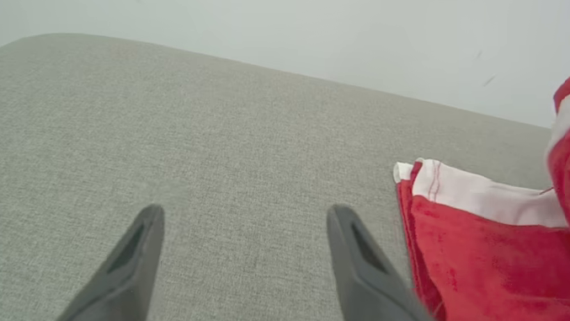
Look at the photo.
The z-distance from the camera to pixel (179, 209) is 24 cm.
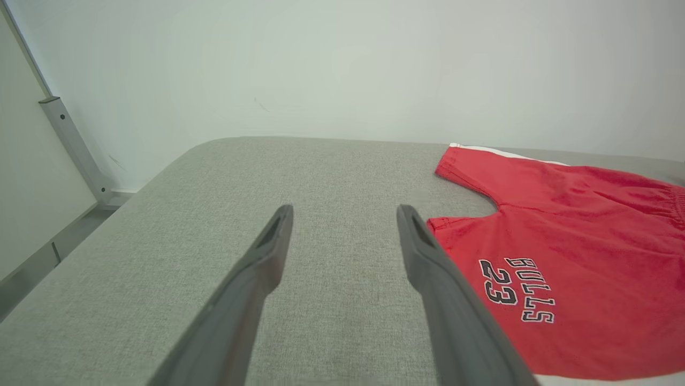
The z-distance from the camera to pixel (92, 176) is 69 cm.
